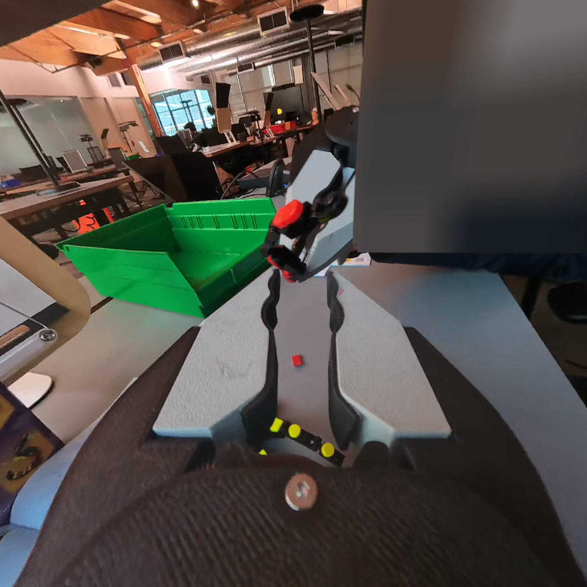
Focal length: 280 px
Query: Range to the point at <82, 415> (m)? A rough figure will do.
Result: 0.27 metres.
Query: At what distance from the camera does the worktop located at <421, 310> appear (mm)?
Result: 302 millimetres.
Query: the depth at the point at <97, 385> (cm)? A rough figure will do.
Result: 30 centimetres.
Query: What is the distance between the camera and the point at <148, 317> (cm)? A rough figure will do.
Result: 41 centimetres.
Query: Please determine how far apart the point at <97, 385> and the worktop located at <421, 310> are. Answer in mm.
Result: 361 millimetres.
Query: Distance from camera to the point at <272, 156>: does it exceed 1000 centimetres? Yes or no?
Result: No.
